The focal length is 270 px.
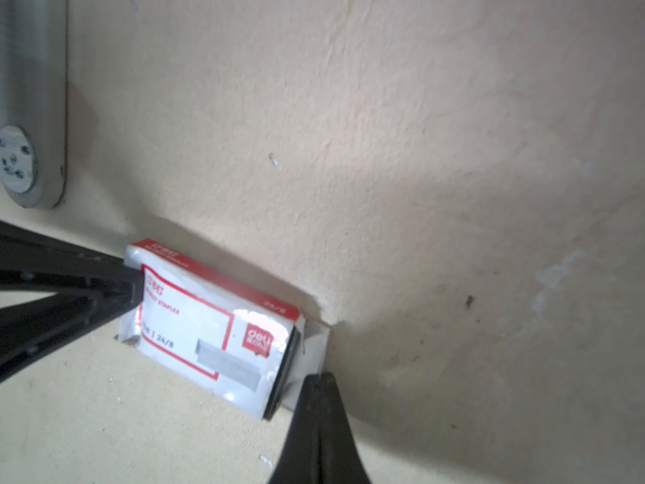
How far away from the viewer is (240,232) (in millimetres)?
102

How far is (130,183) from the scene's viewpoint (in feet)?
0.38

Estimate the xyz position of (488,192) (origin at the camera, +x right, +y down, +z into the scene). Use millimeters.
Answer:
(47, -13, 77)

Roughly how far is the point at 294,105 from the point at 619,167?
0.09m

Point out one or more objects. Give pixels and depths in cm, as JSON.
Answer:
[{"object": "table", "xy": [438, 167], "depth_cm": 8.0}]

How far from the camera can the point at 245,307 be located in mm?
94

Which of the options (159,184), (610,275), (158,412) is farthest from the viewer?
(158,412)

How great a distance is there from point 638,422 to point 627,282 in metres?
0.04

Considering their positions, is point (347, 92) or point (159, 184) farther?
point (159, 184)

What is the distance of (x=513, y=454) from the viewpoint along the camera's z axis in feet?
0.28

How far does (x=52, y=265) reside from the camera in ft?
0.26

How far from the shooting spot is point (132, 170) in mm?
113

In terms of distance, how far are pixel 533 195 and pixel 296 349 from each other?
8.4cm

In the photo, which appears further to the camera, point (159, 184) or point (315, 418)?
point (159, 184)

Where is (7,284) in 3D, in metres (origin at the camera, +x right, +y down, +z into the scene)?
(-0.086, 0.011, 0.073)

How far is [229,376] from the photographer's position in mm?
99

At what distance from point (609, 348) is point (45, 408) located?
0.865 ft

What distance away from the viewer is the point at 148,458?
138mm
